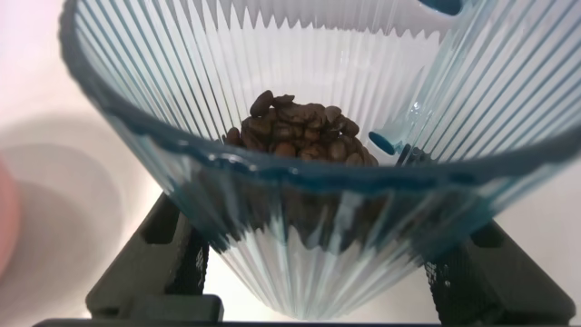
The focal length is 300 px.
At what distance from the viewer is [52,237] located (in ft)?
0.645

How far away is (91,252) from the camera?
0.634 feet

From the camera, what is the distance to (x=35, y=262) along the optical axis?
0.188 m

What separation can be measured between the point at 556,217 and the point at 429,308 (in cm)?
13.0

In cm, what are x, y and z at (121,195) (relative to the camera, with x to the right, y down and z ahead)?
(-12.1, 2.1, 21.2)

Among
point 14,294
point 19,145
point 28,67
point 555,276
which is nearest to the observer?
point 14,294

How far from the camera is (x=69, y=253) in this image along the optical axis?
0.192 m

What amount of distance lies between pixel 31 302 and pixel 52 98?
0.163 meters

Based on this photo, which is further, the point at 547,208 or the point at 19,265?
the point at 547,208

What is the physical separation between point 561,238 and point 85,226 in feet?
1.120

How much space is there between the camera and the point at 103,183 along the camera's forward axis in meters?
0.216

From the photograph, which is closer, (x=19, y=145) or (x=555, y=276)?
(x=555, y=276)

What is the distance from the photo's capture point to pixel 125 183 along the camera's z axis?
21.7 centimetres

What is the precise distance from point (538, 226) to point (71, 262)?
0.331 m

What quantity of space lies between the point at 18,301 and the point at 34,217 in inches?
2.11

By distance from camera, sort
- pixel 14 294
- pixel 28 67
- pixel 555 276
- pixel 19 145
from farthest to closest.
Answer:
pixel 28 67 > pixel 19 145 > pixel 555 276 > pixel 14 294

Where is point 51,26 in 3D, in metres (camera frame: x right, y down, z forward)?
(-0.233, -0.138, 0.287)

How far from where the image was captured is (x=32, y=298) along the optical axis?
0.179 meters

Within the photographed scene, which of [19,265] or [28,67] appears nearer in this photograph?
[19,265]

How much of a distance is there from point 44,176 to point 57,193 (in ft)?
0.064

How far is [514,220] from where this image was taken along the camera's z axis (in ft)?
0.720

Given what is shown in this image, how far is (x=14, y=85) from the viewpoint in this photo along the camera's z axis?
252mm

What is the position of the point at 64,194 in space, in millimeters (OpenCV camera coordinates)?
(-162, 20, 211)
